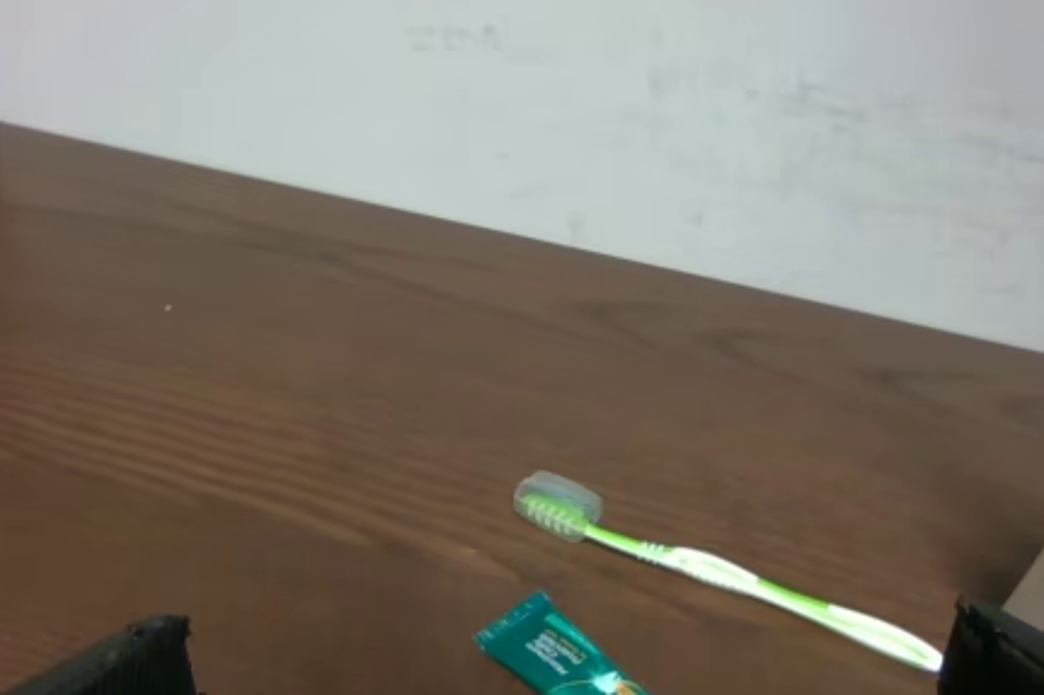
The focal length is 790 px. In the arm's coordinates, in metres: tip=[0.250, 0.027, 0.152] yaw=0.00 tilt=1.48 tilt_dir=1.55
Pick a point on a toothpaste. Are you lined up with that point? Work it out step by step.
Toothpaste: at (534, 640)
Spot straight below the gripper: below the image
Offset right in the image ≈ 0.025 m
Offset up in the image ≈ 0.132 m
Image right, in the arm's axes = (cos(yaw), sin(yaw)) = (cos(0.00), sin(0.00)) = (1.000, 0.000)
Image up, in the arm's axes = (-sin(yaw), cos(yaw)) = (0.000, 1.000)
Move = offset right * image right + offset up * image up = 0.025 * (1.000, 0.000) + 0.132 * (0.000, 1.000) = (0.025, 0.132) m
Goal = tip + move = (0.250, 0.027) + (0.025, 0.132) = (0.275, 0.159) m
Distance to move = sqrt(0.025^2 + 0.132^2) = 0.134 m
Lined up (within 0.02 m)? 0.134 >= 0.02, so no
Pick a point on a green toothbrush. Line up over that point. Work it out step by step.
Green toothbrush: at (555, 502)
Spot straight below the gripper: below the image
Offset right in the image ≈ 0.033 m
Offset up in the image ≈ 0.208 m
Image right, in the arm's axes = (cos(yaw), sin(yaw)) = (cos(0.00), sin(0.00)) = (1.000, 0.000)
Image up, in the arm's axes = (-sin(yaw), cos(yaw)) = (0.000, 1.000)
Move = offset right * image right + offset up * image up = 0.033 * (1.000, 0.000) + 0.208 * (0.000, 1.000) = (0.033, 0.208) m
Goal = tip + move = (0.250, 0.027) + (0.033, 0.208) = (0.283, 0.235) m
Distance to move = sqrt(0.033^2 + 0.208^2) = 0.211 m
Lined up already (within 0.02 m)? 0.211 >= 0.02, so no
